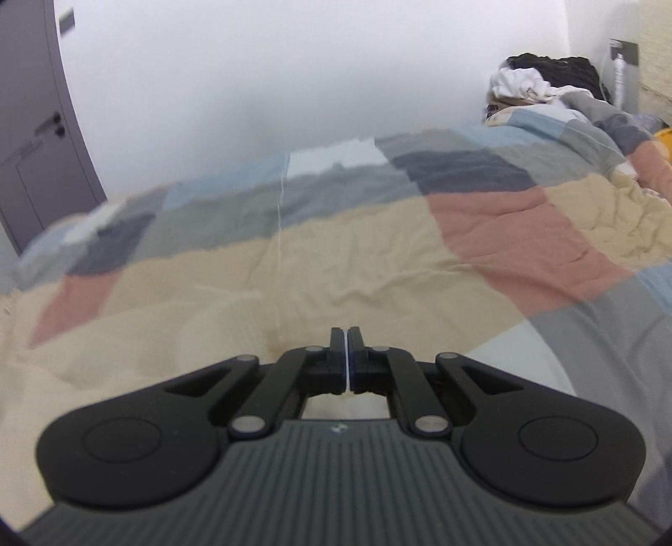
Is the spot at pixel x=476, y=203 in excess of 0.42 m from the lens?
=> No.
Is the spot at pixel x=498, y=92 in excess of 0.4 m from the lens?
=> Yes.
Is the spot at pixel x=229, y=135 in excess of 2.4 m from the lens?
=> No.
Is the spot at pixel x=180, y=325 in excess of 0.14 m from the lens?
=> Yes.
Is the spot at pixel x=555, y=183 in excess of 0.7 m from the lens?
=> No.
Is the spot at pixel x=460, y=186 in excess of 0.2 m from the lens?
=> Yes.
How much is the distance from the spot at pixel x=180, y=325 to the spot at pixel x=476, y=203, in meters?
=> Best guess: 0.341 m.
